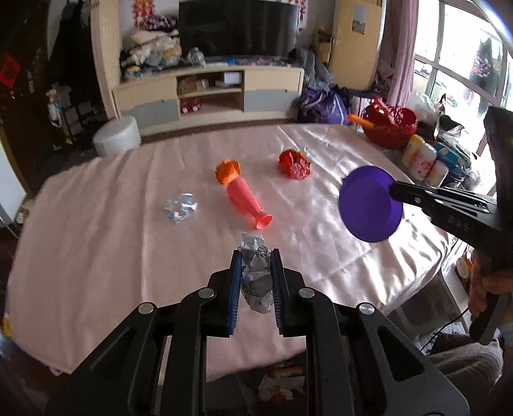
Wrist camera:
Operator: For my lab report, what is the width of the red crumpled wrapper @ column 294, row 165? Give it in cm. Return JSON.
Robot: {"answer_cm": 6.5}
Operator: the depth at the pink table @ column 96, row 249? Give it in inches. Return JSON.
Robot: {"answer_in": 9.5}
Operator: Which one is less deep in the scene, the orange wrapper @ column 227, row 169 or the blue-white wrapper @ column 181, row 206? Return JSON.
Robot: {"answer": "blue-white wrapper"}
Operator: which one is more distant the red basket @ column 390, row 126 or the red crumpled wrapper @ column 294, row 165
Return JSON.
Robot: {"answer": "red basket"}
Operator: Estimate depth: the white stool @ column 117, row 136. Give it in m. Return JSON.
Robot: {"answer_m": 0.877}
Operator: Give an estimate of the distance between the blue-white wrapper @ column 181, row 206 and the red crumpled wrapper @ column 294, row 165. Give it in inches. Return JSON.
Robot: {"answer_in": 8.8}
